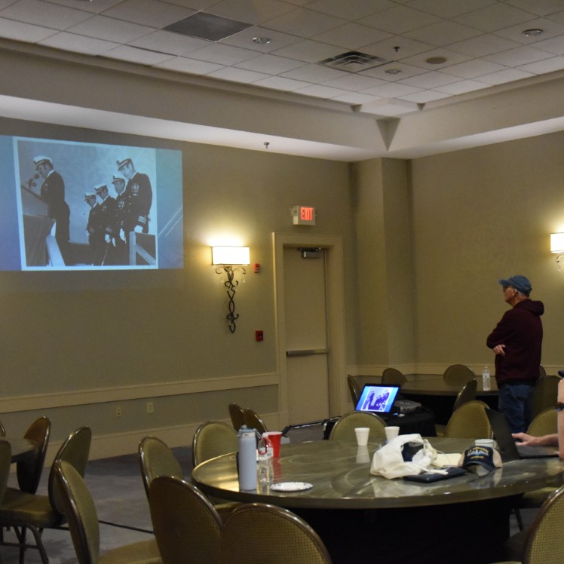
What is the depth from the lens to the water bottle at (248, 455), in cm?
393.5
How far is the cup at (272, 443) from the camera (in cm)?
473.5
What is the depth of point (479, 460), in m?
4.073
